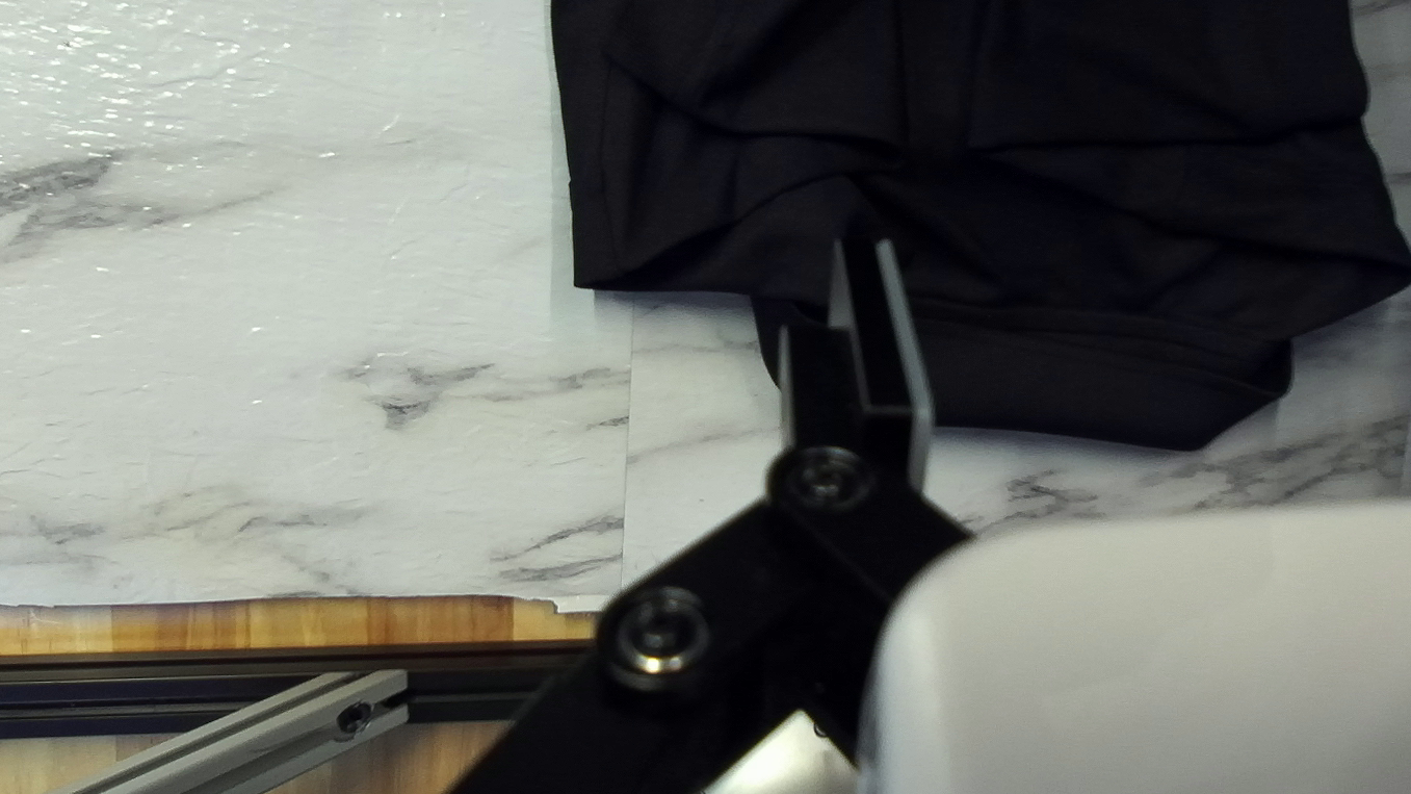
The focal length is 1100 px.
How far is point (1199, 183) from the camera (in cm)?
37.9
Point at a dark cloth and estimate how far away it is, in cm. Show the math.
Pixel: (954, 25)
Edge pixels: (558, 72), (1362, 72)
Size in pixels = 1362 - 558 = 804 px
Real size: about 27.7 cm
Depth = focal length * real size / size in pixels = 1100 * 27.7 / 804 = 37.9 cm
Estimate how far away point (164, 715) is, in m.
0.37
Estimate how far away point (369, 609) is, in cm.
38.7
